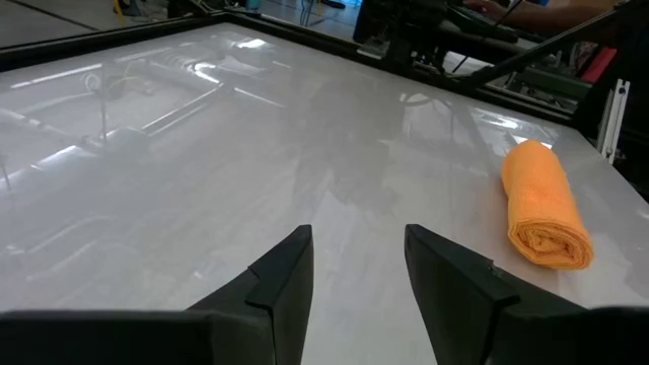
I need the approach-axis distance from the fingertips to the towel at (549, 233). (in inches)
4.9in in the pointing direction.
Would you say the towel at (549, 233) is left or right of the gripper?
Easy: right.
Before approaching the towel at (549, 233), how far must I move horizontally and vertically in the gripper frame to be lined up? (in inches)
Shift 6.2in to the right and 2.5in down.
